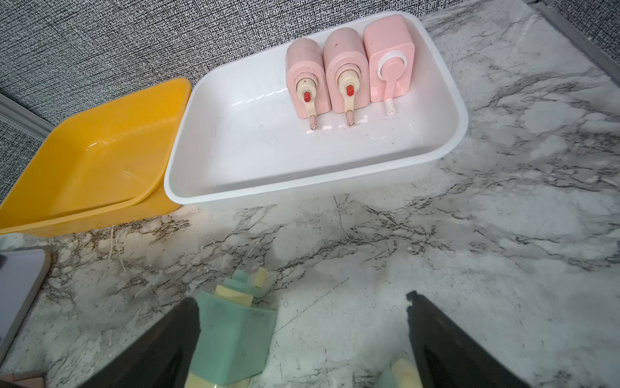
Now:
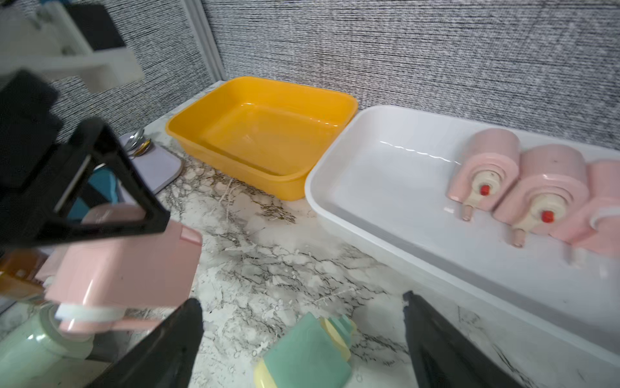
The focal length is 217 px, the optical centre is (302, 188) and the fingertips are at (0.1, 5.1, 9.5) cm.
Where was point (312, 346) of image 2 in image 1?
[206, 316]
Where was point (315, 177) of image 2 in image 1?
[172, 174]
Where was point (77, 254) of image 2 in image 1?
out of view
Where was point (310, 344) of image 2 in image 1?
[204, 315]
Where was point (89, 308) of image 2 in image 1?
out of view
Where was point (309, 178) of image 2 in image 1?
[166, 179]
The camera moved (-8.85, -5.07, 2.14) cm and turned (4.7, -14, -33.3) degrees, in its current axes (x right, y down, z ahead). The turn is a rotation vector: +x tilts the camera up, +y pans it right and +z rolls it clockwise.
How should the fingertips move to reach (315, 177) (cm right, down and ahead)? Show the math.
In image 1: (172, 174)
Lens distortion: small
With the camera's turn undone = (172, 174) rotated by (-4.7, 14, 33.3) degrees = (255, 144)
Parallax in x = 255 - 315 = -60 px
Pixels from centre = 255 - 302 = -47 px
Depth = (focal length * move right - pixels from centre * move ahead) / parallax = (217 * (-8.85) - (-47) * 2.14) / (-60) = (-1920.45 - (-100.58)) / (-60) = -1819.87 / (-60) = 30.3 cm
Right of the camera = (x - centre x) * depth / focal length = (315 - 302) * 30.3 / 217 = 1.8 cm
Down from the camera = (y - centre y) * depth / focal length = (177 - 188) * 30.3 / 217 = -1.5 cm
From the fingertips = (right, down, depth) - fingertips = (1.8, -1.5, 30.3) - (0.1, 5.1, 9.5) = (1.7, -6.6, 20.8) cm
Between the fingers? no
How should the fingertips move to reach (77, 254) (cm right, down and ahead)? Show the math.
In image 1: out of view, so can't triangulate
Depth: about 13.7 cm
Right of the camera: about -14.2 cm
Down from the camera: about 3.9 cm
From the fingertips = (right, down, depth) - fingertips = (-14.2, 3.9, 13.7) - (0.1, 5.1, 9.5) = (-14.3, -1.2, 4.2) cm
Between the fingers? no
